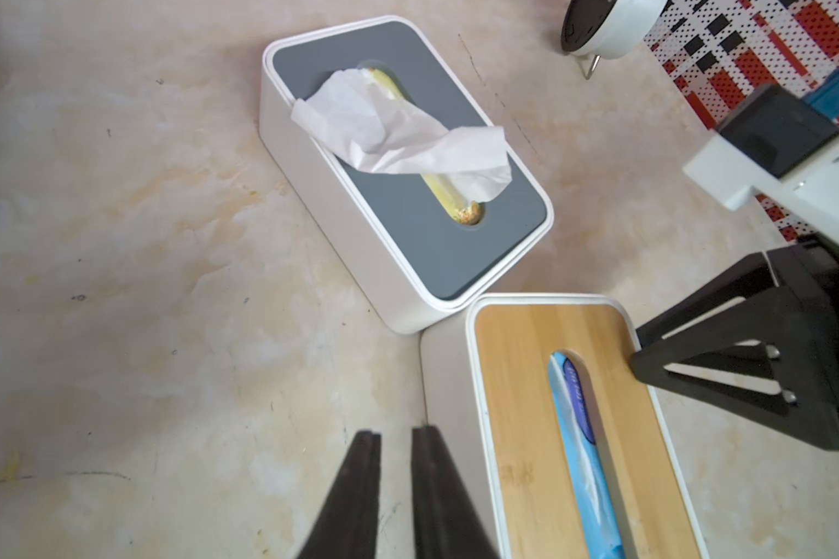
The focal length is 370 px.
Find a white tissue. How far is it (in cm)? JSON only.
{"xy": [371, 128], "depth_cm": 20.0}
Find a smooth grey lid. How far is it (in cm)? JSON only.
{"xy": [451, 251], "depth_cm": 20.5}
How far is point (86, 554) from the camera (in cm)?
15.2
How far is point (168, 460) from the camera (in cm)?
17.3
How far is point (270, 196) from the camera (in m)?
0.243
